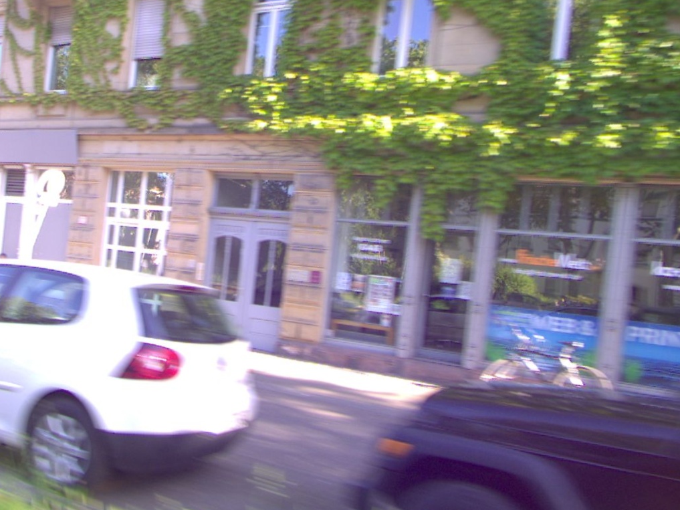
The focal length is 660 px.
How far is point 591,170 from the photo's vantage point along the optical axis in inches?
420

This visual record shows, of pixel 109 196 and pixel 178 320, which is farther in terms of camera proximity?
pixel 109 196

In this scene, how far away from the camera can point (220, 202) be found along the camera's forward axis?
45.7 ft

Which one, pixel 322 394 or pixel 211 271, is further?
pixel 211 271

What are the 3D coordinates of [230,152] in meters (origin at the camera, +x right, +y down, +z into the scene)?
(-2.21, -1.99, 13.22)

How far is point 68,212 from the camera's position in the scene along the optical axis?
1495cm

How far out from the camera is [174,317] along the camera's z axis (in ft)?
14.6

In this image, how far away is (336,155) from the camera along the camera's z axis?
478 inches

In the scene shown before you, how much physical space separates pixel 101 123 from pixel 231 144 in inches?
136

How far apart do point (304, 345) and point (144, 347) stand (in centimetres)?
846

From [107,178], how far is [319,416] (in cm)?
903

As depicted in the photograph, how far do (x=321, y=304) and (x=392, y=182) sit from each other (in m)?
2.47

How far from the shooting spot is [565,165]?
10.9 m

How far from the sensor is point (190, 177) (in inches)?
531

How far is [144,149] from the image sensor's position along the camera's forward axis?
45.8ft

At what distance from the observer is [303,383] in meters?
9.98

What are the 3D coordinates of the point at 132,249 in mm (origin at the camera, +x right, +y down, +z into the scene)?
(-4655, -134, 14315)

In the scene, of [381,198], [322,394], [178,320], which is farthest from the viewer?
[381,198]

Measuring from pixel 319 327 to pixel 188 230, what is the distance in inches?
138

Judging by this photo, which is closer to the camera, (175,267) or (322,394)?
(322,394)

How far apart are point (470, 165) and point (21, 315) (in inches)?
331

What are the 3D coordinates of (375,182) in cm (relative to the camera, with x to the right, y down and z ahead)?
(58, -121, 1191)

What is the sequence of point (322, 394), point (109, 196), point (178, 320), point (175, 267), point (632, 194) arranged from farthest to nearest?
point (109, 196), point (175, 267), point (632, 194), point (322, 394), point (178, 320)
